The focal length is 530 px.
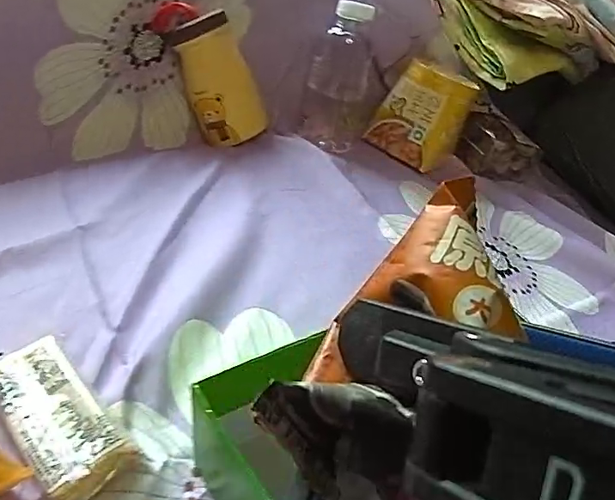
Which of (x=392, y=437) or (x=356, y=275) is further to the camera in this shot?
(x=356, y=275)

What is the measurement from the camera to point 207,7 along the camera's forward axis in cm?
53.2

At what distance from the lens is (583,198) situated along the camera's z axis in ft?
2.372

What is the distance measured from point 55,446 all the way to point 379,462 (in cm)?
21.9

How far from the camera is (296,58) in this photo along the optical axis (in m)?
0.571

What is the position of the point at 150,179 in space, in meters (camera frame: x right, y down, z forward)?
(-0.145, -0.067, 0.469)

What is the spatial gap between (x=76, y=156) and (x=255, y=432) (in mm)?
350

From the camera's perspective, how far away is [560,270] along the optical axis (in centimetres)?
52.3

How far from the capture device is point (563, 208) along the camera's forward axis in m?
0.629

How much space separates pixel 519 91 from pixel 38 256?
710 millimetres

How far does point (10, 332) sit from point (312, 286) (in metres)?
0.226

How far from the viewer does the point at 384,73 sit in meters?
0.610

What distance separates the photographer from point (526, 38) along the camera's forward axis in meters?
0.671

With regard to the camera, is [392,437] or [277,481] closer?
[392,437]

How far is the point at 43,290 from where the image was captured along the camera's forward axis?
34.5cm

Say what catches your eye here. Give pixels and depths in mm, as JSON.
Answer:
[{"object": "dark brown snack packet", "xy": [370, 480], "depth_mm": 96}, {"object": "orange bag", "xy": [442, 275], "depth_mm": 120}]

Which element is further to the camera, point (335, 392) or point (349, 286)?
point (349, 286)

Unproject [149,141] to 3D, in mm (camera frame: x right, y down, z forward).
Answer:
(-169, -117, 536)
